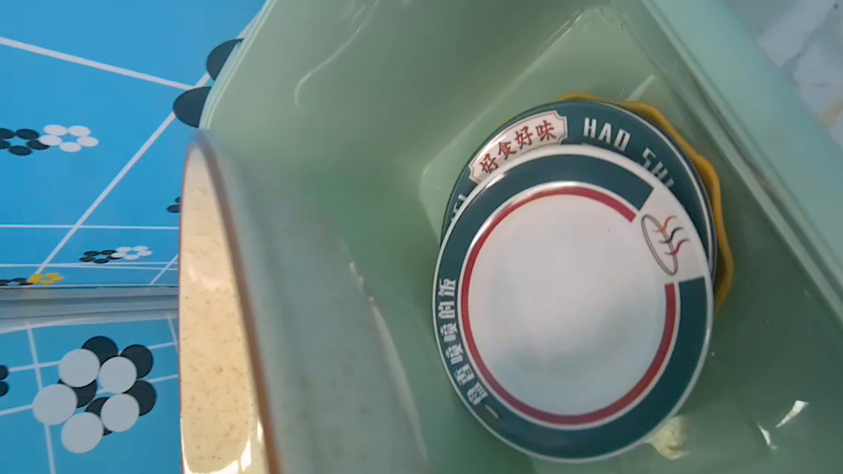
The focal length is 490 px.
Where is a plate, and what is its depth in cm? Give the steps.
Location: (570, 309)
Opposite edges: (433, 303), (712, 303)
Span in the image = 712 - 433 = 279 px
True span: about 17.4 cm
Depth = focal length * true span / span in the image = 490 * 17.4 / 279 = 30.6 cm
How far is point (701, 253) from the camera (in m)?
0.252
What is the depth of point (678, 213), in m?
0.261
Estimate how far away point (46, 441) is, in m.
0.611
